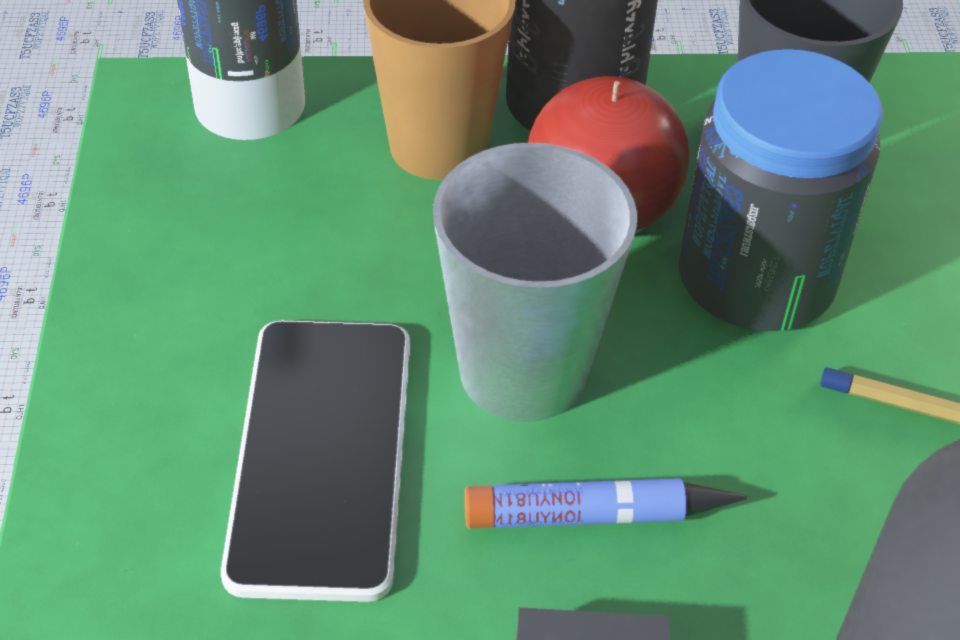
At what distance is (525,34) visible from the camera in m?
0.75

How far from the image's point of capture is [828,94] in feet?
2.11

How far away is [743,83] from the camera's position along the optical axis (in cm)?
64.6

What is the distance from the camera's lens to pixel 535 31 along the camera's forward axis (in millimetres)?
745

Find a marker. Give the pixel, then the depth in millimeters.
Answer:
(590, 502), 618 millimeters

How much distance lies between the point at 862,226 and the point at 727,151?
0.14m

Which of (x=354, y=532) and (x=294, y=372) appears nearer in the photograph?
(x=354, y=532)

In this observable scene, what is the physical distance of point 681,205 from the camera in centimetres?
76.0

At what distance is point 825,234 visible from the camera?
0.65 meters

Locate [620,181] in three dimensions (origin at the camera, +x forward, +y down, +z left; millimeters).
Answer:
(620, -58, -59)

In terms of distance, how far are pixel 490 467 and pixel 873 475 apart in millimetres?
169

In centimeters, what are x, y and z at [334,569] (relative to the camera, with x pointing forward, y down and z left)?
(60.4, 10.2, 6.0)

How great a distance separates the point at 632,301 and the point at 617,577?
15.5 centimetres

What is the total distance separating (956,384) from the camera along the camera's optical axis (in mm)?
686

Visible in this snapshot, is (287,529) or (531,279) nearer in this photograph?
(287,529)

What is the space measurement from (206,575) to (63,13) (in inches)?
69.14

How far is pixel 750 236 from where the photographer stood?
655mm
